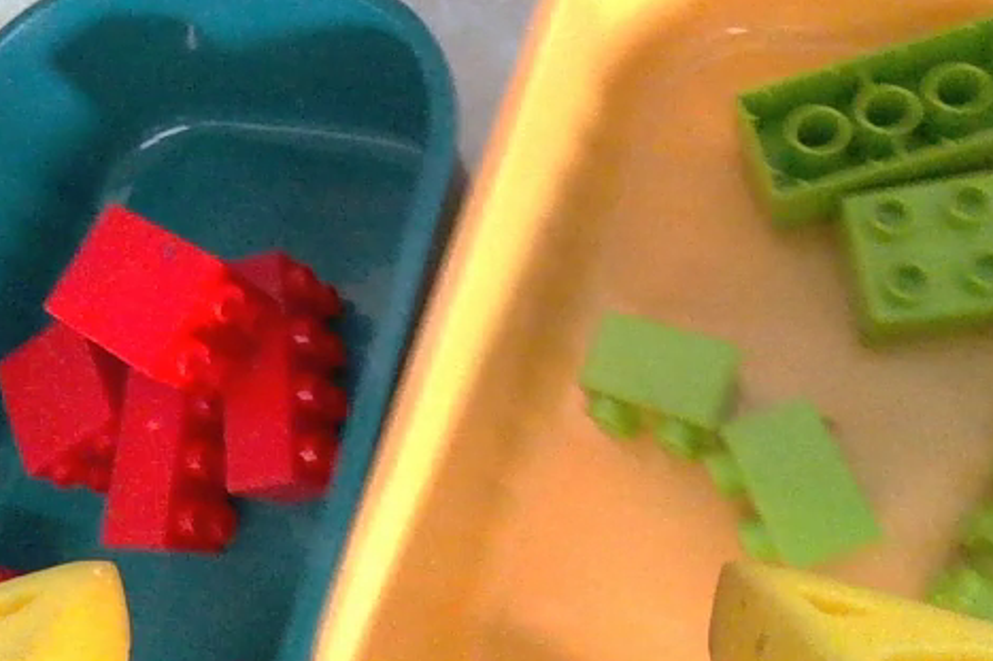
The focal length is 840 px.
The lime-green studded lego seen at (662, 377), length end to end?
Answer: About 0.032 metres
Judging by the image, how wide do you think the lime-green studded lego seen at (662, 377) is?
Answer: About 0.023 metres
How far into the scene is the lime-green studded lego seen at (662, 377), counting from the camera?
Answer: About 0.186 metres
Compute the depth of the green lego seen at (955, 100) in camera coordinates.
Answer: About 0.199 metres
